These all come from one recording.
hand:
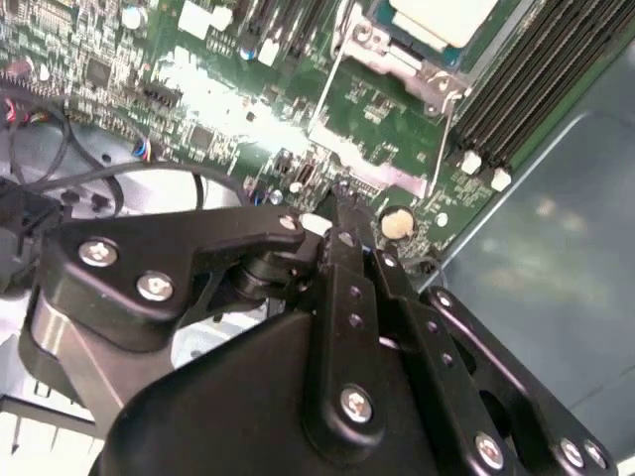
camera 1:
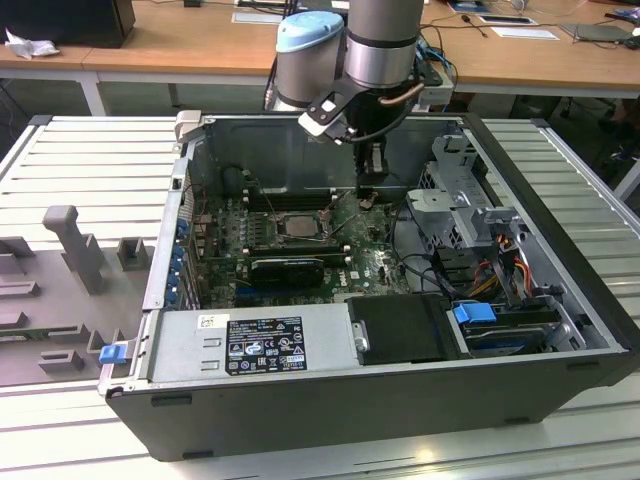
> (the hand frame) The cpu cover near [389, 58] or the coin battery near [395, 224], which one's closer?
The cpu cover.
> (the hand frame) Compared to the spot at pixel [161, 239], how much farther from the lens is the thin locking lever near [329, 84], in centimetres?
11.7 cm.
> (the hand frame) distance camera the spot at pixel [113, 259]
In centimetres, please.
6.9 cm.
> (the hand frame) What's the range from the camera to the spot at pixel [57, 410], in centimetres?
21.8 cm.
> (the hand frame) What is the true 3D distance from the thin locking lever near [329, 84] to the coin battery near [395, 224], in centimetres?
8.9 cm.
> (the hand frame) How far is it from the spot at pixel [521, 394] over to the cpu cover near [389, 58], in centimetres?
15.3 cm.
